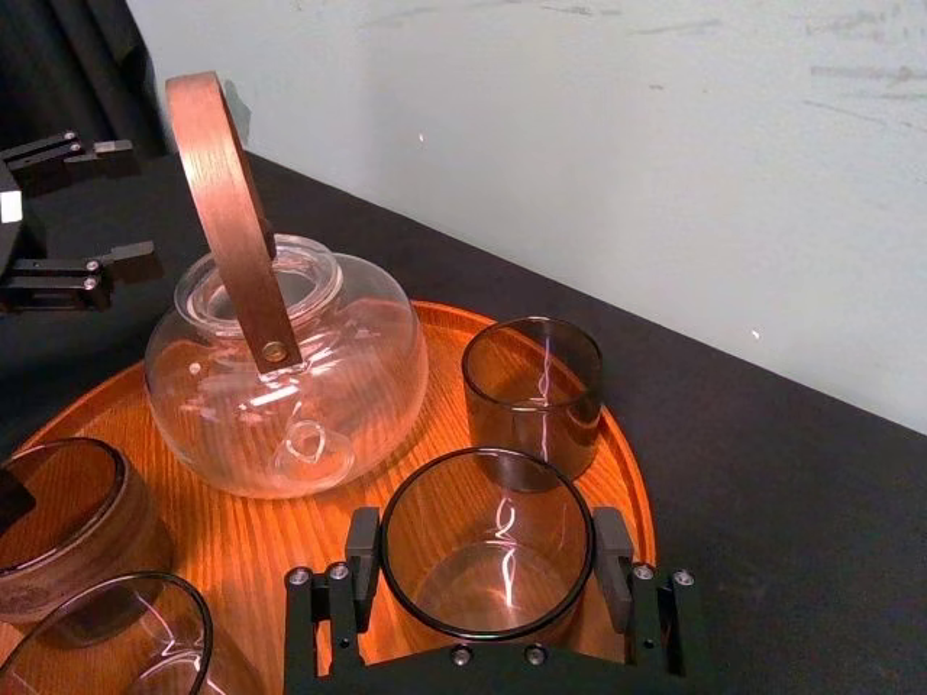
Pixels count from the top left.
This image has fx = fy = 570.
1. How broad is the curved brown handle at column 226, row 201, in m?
0.020 m
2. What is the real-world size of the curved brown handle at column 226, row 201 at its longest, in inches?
4.5 in
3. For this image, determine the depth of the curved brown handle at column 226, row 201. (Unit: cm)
19.6 cm
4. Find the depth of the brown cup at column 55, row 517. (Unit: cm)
26.4 cm
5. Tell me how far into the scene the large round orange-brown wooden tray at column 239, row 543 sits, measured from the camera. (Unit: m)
0.271 m
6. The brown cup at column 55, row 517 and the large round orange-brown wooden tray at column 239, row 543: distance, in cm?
8.5 cm
